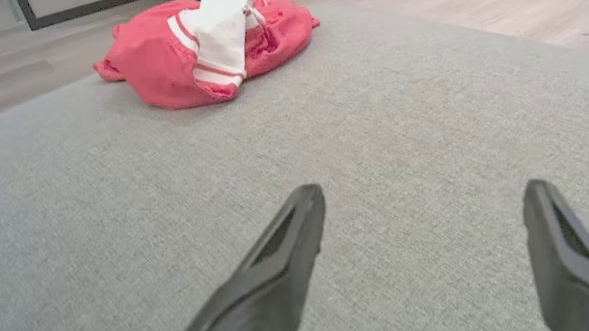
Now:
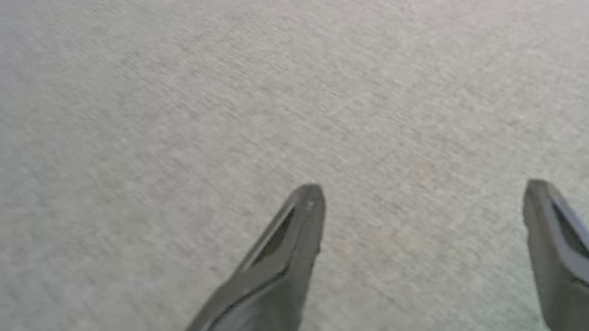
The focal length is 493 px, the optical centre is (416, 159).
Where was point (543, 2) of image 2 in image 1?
out of view
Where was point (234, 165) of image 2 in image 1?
out of view
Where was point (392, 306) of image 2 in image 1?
out of view
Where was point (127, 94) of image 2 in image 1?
[470, 217]
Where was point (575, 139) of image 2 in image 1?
out of view
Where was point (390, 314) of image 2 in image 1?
out of view
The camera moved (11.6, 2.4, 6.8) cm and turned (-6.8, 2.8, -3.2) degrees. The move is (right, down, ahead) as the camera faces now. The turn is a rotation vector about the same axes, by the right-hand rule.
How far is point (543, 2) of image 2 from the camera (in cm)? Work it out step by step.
Match in image 1: out of view, so can't triangulate
Estimated depth ≈ 23.6 cm
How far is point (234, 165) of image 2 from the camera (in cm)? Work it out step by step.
Match in image 1: out of view, so can't triangulate
Estimated depth ≈ 14.4 cm
